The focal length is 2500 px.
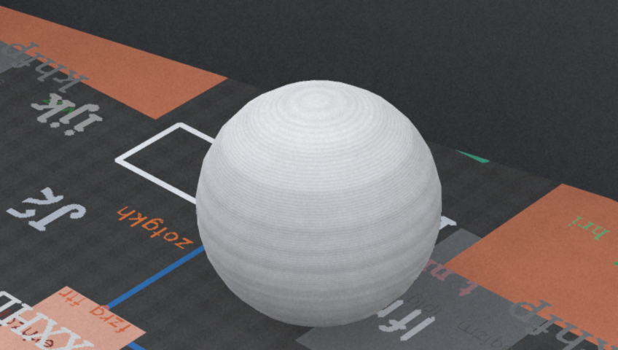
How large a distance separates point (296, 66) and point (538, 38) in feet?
0.297

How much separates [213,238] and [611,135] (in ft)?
0.431

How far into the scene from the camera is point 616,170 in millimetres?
731

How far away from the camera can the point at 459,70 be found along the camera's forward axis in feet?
2.441

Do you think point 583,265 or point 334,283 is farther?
point 583,265

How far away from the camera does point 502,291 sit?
0.701m

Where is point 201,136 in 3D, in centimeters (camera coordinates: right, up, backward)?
(-3.3, 1.2, -77.0)

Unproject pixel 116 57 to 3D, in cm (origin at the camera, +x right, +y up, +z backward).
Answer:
(-6.2, 3.8, -80.9)

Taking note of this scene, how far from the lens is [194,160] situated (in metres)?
0.759

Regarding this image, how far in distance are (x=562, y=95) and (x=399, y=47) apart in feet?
0.179

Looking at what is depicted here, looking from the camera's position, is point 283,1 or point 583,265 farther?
point 283,1

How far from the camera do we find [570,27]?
71.4 cm

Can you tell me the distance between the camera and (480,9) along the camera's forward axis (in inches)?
28.67

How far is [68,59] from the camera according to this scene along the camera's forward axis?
2.655ft

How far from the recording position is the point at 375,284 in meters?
0.658

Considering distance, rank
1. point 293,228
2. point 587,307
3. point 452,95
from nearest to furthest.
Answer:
point 293,228 < point 587,307 < point 452,95

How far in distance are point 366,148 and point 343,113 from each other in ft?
0.039

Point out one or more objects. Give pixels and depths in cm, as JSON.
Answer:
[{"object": "ball", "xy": [318, 203], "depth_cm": 64.6}]
